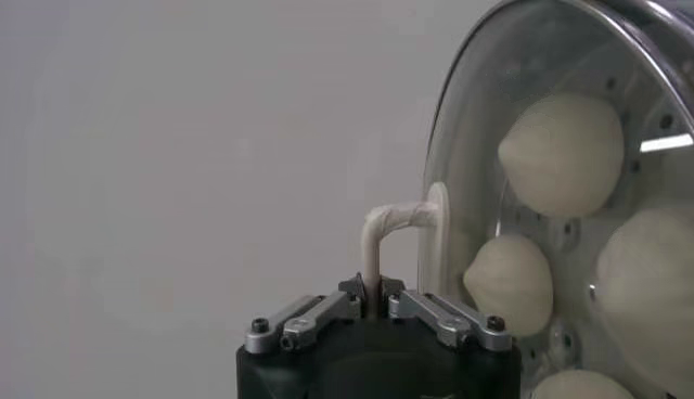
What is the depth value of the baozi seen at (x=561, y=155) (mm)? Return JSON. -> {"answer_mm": 204}
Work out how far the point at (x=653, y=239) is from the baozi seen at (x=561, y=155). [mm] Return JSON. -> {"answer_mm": 76}
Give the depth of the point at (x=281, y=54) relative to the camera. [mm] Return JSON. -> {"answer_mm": 503}
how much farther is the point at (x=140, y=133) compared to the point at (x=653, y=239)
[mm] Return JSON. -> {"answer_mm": 345}
